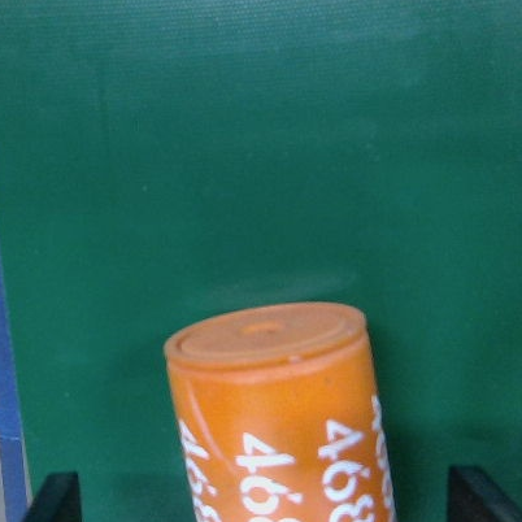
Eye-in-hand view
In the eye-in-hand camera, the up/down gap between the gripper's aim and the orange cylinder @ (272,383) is 39 millimetres up.
